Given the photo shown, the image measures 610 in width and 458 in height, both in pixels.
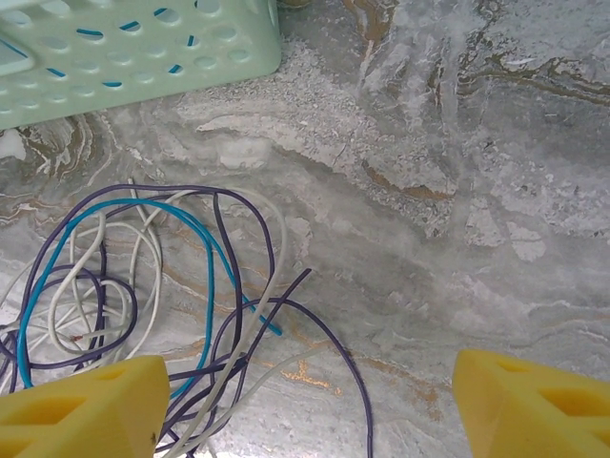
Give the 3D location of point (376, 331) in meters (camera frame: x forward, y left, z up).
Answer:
(0.150, -0.028, -0.041)

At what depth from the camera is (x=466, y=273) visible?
147 millimetres

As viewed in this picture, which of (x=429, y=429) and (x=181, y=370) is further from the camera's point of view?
(x=181, y=370)

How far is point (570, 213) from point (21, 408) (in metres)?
0.176

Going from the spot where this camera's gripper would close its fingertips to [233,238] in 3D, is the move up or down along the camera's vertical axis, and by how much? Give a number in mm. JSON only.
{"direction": "up", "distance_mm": 32}

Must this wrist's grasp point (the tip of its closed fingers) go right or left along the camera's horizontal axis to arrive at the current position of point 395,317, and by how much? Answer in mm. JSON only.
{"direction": "right", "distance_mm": 35}

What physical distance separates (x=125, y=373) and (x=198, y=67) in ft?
0.415

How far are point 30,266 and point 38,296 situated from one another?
0.76 inches

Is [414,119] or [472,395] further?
[414,119]

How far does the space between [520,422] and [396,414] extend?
0.284ft

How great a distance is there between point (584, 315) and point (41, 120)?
26.0 centimetres

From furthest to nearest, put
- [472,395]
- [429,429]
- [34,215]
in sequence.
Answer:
[34,215]
[429,429]
[472,395]

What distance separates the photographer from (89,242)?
0.181 meters

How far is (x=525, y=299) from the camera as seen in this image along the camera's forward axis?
14.2 cm

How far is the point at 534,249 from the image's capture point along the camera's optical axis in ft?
0.471

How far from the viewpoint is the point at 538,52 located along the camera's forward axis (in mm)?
153

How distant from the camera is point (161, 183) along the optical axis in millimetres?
178

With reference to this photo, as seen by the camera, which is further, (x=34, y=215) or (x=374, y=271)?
(x=34, y=215)

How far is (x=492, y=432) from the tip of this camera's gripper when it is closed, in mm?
42

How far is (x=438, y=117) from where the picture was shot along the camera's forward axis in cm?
15.7

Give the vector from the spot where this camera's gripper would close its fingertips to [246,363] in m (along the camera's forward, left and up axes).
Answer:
(0.063, 0.026, -0.021)

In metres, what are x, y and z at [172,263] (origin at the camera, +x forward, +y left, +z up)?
(0.171, 0.061, -0.016)

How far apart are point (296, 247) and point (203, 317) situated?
0.170ft

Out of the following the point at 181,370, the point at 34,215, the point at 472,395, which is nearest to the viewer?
the point at 472,395

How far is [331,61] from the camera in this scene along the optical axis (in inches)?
6.69

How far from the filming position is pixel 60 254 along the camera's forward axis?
0.597 feet

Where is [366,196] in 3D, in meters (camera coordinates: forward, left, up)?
(0.159, -0.026, 0.014)
